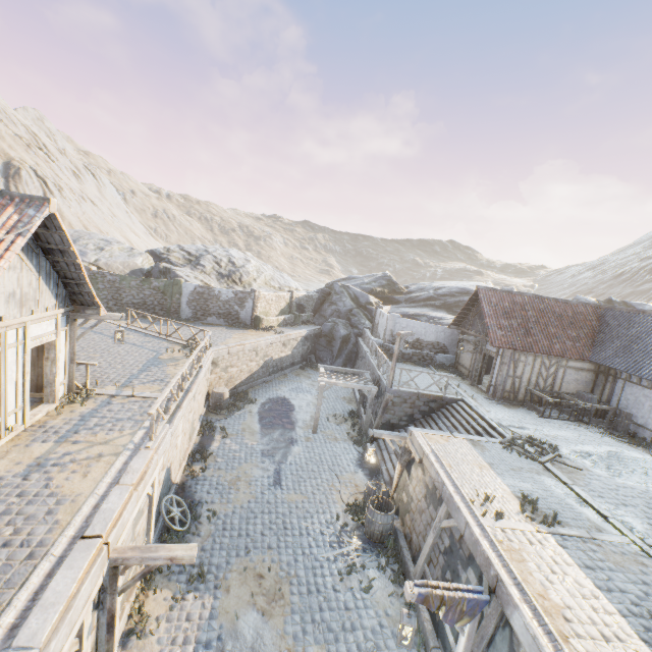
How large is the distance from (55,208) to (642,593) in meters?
15.1

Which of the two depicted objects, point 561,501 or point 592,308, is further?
point 592,308

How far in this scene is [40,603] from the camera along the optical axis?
464cm

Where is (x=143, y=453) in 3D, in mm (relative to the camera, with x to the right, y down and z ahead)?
(-4676, 3269, 8336)

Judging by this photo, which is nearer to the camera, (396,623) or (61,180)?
(396,623)

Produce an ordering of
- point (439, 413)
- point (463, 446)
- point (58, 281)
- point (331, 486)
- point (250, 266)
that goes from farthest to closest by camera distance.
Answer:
point (250, 266) → point (439, 413) → point (331, 486) → point (463, 446) → point (58, 281)

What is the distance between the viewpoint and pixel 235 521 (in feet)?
36.2

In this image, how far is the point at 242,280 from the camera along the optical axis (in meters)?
34.0

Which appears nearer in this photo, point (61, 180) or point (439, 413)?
point (439, 413)

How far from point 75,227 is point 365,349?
45.8 m

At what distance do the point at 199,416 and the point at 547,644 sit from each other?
15.2 metres

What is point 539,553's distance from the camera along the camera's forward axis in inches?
285

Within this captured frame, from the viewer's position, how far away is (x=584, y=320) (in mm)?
19172

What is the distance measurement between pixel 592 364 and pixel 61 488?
22.8 m

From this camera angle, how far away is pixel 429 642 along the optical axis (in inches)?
308

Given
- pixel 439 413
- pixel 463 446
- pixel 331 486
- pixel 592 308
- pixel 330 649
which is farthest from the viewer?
pixel 592 308

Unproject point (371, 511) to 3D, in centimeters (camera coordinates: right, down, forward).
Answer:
(154, 630, 1105)

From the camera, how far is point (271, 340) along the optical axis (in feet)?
79.5

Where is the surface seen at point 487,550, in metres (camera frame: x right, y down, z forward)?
(3.46, 4.81, 6.98)

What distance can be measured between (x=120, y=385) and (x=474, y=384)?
18.6 meters

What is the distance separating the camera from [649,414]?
1491cm

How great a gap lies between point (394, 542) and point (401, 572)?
2.84ft

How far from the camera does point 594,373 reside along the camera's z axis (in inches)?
699
